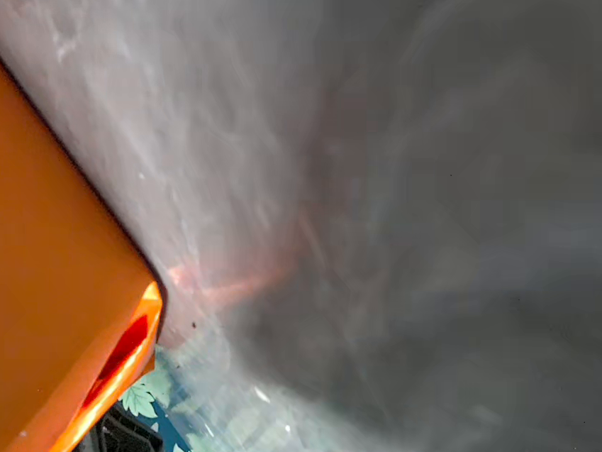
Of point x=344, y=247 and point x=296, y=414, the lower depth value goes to point x=344, y=247.
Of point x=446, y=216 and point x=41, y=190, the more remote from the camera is point x=41, y=190.
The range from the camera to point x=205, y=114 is 5.0 centimeters.
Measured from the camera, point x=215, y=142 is 5.2 centimeters away.
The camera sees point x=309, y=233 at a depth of 4.6 centimeters.
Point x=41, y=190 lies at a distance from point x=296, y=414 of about 7.7 centimeters.
